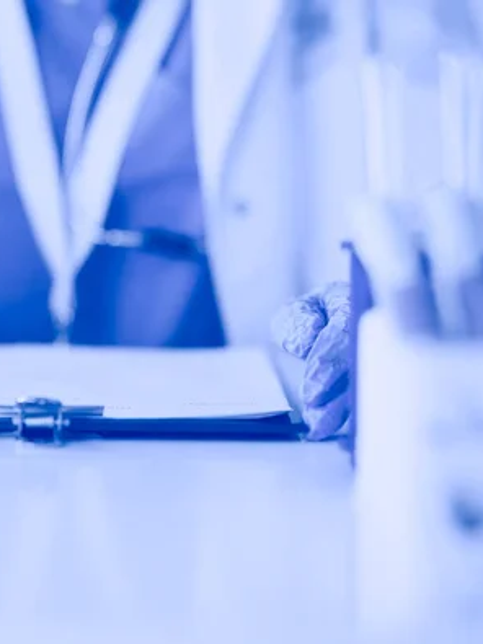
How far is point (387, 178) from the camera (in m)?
0.772
